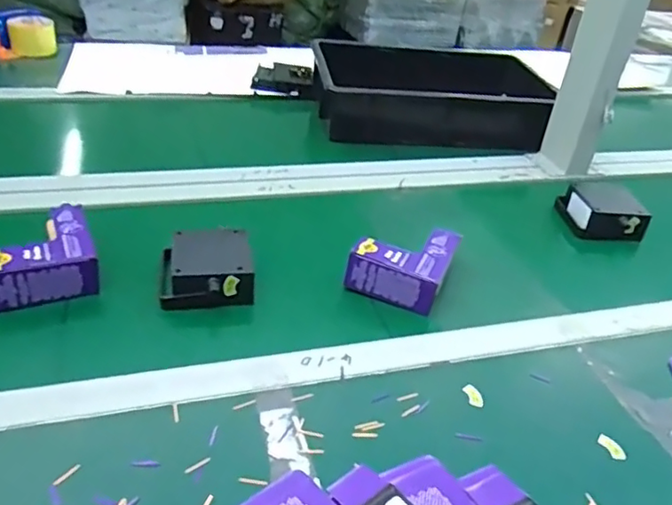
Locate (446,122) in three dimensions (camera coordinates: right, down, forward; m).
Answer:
(0.181, -0.212, 0.988)

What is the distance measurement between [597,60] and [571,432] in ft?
1.853

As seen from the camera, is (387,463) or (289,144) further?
(289,144)

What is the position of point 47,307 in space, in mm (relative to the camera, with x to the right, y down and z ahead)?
(-277, 52, 581)

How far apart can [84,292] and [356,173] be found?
0.438 metres

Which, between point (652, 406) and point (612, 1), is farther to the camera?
point (612, 1)

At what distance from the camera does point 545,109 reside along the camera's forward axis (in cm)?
97.7

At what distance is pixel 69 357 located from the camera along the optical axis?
58.9 centimetres

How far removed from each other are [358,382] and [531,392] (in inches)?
6.08

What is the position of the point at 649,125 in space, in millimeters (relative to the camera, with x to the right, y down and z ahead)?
(699, -282, 1349)

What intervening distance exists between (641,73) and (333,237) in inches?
46.30

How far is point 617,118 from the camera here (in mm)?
1335

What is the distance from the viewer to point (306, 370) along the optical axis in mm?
532

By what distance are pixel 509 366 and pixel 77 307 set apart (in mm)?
419

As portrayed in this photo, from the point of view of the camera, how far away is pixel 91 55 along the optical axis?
111.5cm

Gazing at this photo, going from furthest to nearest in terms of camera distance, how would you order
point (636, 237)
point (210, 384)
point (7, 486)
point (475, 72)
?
1. point (475, 72)
2. point (636, 237)
3. point (210, 384)
4. point (7, 486)

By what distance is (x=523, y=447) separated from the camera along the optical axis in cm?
48.6

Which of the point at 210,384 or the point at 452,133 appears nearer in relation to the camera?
the point at 210,384

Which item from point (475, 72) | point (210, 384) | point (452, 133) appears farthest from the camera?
point (475, 72)

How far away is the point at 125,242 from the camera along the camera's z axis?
61.2cm

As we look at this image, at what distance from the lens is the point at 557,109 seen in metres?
0.934

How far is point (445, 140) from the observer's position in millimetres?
1001

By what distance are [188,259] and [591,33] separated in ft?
2.104
